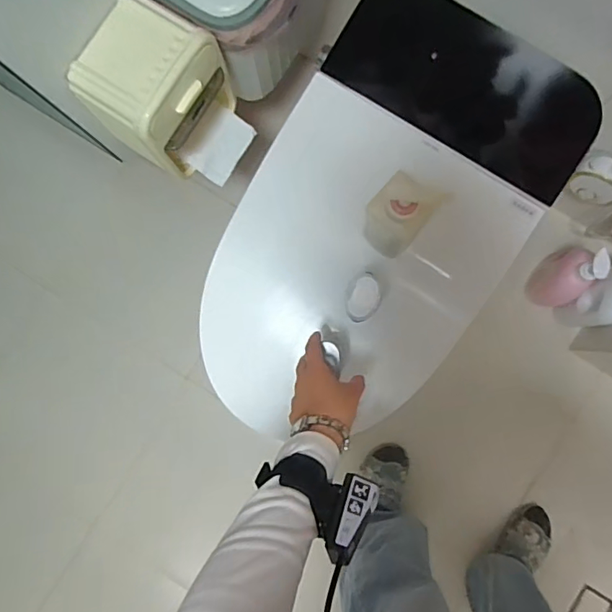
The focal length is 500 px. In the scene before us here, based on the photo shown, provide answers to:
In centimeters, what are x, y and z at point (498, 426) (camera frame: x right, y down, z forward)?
(47.4, 29.6, 119.7)

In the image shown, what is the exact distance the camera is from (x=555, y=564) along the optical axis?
3.639 ft

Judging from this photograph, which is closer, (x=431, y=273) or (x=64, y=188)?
(x=431, y=273)

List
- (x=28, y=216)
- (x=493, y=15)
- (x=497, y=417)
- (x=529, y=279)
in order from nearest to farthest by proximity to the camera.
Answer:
(x=493, y=15) < (x=529, y=279) < (x=497, y=417) < (x=28, y=216)

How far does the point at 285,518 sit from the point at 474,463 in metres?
0.952

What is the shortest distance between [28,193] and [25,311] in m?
0.353

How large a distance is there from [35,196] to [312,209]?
1.008m

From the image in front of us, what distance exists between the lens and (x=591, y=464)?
1.119m

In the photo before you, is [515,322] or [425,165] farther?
[515,322]

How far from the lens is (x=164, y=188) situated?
1.401 meters

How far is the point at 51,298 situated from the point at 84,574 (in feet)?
2.227

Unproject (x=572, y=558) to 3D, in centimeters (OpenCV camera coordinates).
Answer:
(60.8, 57.9, 110.6)

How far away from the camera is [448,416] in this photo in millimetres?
1236

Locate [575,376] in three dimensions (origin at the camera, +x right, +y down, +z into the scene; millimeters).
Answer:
(618, 163, 1112)

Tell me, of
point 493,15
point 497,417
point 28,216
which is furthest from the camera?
point 28,216

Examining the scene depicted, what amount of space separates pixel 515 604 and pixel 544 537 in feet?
0.723

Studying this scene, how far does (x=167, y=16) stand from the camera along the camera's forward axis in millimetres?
619

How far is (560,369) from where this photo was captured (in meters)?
1.126

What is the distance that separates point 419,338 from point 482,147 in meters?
0.588

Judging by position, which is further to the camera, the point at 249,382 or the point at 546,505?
the point at 546,505

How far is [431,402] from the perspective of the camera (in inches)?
48.97

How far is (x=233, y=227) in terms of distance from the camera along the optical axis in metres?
0.730

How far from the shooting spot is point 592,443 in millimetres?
1114
